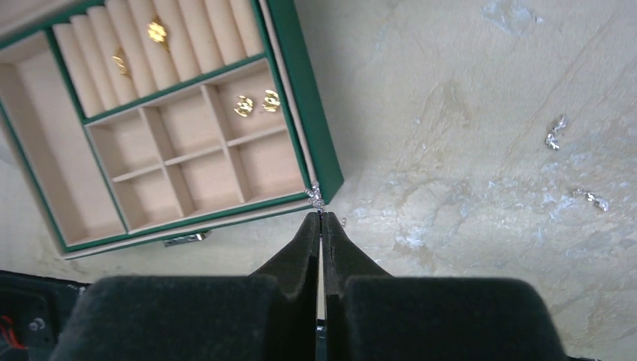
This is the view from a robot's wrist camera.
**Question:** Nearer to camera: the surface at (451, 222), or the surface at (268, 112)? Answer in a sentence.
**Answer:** Looking at the surface at (451, 222) and the surface at (268, 112), the camera sits closer to the surface at (268, 112).

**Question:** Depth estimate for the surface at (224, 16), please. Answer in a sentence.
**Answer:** The surface at (224, 16) is at a depth of 19.1 centimetres.

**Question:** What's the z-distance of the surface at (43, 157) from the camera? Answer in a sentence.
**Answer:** The camera is separated from the surface at (43, 157) by 25.4 centimetres.

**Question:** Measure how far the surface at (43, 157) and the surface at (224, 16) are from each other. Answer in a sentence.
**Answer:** The straight-line distance between the surface at (43, 157) and the surface at (224, 16) is 19.0 centimetres.

